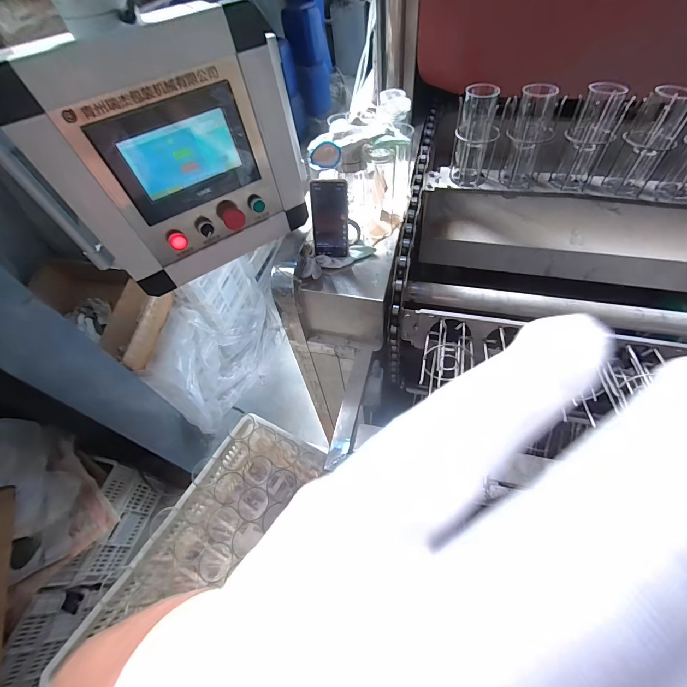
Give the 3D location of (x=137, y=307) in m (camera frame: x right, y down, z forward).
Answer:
(-0.877, -0.158, 1.481)

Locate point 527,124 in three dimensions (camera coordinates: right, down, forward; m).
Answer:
(0.396, -0.469, 0.687)

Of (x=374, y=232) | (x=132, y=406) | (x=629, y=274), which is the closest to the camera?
(x=374, y=232)

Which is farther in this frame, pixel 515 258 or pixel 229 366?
pixel 229 366

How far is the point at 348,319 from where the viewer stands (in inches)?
30.21

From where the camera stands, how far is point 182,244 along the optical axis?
1.970ft

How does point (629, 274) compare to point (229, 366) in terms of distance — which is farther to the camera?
point (229, 366)

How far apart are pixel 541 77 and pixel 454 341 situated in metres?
0.94

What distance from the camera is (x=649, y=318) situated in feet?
2.29

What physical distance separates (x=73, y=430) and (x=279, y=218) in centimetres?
131.2

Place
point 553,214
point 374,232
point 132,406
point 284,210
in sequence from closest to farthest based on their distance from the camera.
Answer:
point 284,210 < point 374,232 < point 553,214 < point 132,406

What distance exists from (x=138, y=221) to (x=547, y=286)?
114.7cm

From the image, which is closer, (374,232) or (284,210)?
(284,210)

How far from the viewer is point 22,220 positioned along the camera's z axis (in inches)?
53.28

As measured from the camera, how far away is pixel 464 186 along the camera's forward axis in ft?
2.59

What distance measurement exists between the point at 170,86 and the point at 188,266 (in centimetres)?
28.0

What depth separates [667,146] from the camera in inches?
25.60

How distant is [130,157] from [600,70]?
1.25m

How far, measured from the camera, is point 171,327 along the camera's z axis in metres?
1.53

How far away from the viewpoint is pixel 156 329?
4.822 feet

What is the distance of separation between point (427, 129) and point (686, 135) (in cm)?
63.2

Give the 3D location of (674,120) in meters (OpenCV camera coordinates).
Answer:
(0.658, -0.443, 0.621)

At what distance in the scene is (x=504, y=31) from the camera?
0.93m
